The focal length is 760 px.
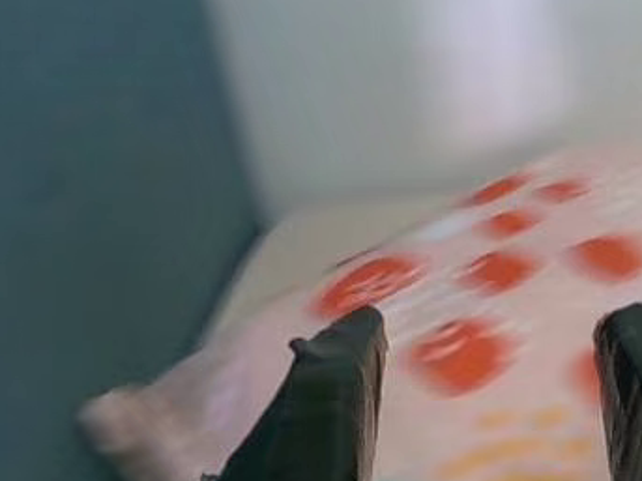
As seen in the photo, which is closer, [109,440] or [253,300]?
[109,440]

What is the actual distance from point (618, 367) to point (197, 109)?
0.880 meters

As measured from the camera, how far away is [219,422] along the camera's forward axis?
22.95 inches

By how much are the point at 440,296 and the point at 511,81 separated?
0.472 m

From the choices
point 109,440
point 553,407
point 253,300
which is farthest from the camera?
point 253,300

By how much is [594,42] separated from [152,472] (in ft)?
2.278

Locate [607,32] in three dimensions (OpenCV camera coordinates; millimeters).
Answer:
(350, -255, 899)

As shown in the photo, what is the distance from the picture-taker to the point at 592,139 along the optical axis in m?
0.961

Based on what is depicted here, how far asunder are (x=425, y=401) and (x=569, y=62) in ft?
1.934

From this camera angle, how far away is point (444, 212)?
0.711 metres

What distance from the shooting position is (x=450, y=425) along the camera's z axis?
0.484 meters

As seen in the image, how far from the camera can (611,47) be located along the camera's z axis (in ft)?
2.971

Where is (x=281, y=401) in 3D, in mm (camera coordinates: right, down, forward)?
(-4, 17, 80)

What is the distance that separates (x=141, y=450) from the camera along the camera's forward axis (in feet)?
2.083

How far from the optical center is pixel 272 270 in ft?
3.143

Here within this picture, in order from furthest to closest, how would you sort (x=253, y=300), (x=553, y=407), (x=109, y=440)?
(x=253, y=300), (x=109, y=440), (x=553, y=407)

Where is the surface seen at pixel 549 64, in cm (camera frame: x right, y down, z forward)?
(28.7, -22.1, 93.2)

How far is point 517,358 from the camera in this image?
0.516m

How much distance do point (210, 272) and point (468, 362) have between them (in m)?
0.472

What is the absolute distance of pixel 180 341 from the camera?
2.774 feet

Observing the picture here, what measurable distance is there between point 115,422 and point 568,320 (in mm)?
378
